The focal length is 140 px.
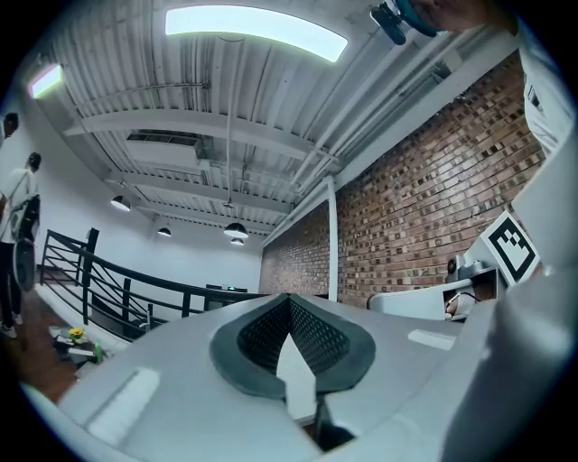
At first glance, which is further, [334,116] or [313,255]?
[313,255]

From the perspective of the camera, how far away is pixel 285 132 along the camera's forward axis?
5.422 ft

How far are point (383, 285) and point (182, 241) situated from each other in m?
6.65

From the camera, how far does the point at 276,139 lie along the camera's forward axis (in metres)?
1.55

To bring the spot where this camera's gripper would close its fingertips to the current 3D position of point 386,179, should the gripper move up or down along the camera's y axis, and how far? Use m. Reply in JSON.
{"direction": "up", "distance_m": 0.536}

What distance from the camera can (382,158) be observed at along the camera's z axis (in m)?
1.17

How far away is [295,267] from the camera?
2765 millimetres

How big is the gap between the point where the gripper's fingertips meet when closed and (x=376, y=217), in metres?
1.39

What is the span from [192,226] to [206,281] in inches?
96.37

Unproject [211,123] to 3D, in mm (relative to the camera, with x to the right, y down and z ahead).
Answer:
(-930, -1275, 1270)

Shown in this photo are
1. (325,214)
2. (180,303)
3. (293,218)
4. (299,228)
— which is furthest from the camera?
(180,303)

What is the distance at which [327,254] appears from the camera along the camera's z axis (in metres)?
1.86

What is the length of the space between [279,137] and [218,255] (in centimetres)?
534.9

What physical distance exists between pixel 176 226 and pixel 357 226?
263.09 inches

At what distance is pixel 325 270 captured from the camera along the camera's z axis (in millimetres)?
1820

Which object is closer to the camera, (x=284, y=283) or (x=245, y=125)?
(x=245, y=125)

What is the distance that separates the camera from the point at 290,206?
365.1 centimetres

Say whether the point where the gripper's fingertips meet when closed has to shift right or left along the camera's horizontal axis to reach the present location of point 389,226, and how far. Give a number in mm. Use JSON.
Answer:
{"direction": "right", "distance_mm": 876}

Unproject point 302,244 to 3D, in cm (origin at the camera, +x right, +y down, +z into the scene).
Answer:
(25.9, 32.5, 269.8)

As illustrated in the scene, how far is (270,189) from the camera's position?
3.09 meters

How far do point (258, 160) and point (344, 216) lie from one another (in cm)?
172.6

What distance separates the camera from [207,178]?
2730mm

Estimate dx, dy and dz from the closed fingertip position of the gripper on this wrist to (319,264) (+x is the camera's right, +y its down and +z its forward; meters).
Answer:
(0.446, 0.492, 1.883)

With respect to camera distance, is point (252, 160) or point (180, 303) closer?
point (252, 160)

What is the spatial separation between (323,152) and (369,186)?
665 millimetres

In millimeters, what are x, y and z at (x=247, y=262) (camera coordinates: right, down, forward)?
(-1820, 1480, 5803)

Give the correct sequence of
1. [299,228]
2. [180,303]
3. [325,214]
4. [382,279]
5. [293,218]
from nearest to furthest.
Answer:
[382,279]
[325,214]
[299,228]
[293,218]
[180,303]
